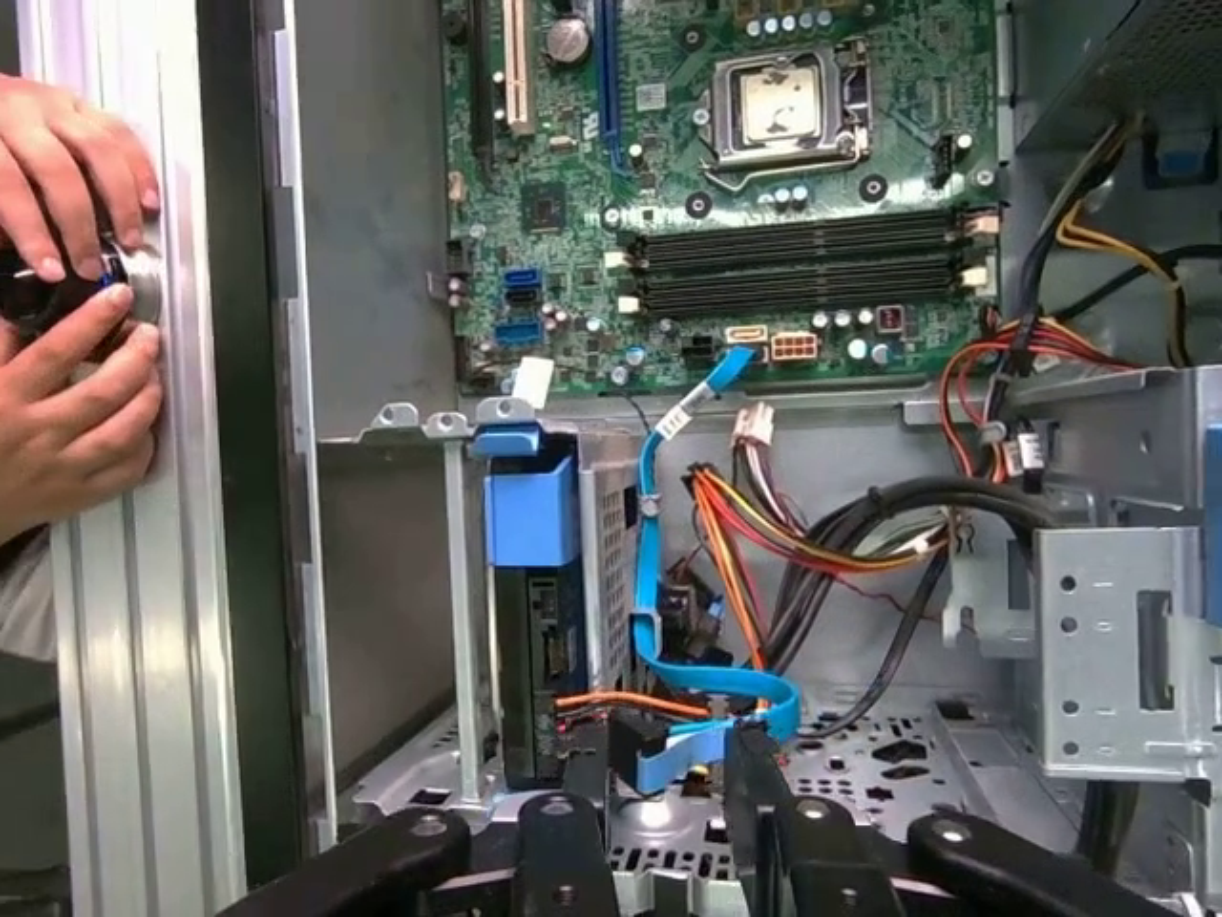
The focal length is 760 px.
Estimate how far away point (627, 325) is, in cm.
35.1
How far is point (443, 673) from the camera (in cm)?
34.8
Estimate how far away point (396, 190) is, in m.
0.33
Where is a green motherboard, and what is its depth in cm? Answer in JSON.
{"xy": [690, 176], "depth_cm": 34.3}
